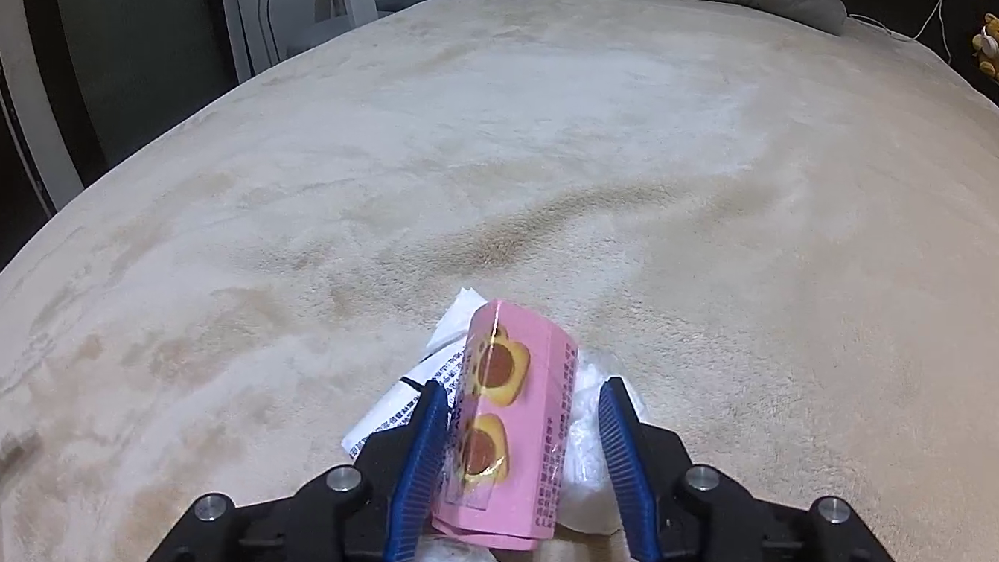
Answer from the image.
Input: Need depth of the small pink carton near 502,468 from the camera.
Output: around 0.102 metres
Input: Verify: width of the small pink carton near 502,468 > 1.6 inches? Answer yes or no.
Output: no
